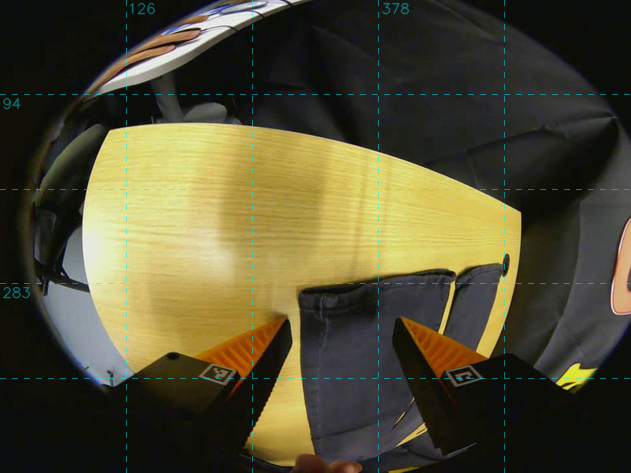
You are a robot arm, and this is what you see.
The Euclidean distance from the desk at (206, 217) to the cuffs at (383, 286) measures 157 millimeters.
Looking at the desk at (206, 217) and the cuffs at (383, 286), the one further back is the cuffs.
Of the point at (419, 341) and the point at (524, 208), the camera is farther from the point at (524, 208).
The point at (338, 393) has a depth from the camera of 169 millimeters.
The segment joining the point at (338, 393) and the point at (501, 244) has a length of 401 millimeters.
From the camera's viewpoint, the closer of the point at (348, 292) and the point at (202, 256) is the point at (202, 256).
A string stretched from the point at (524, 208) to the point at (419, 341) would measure 617 millimeters.
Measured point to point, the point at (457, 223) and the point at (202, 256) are 272 millimeters apart.
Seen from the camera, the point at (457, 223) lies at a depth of 220 millimeters.
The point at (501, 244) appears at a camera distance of 289 millimeters.
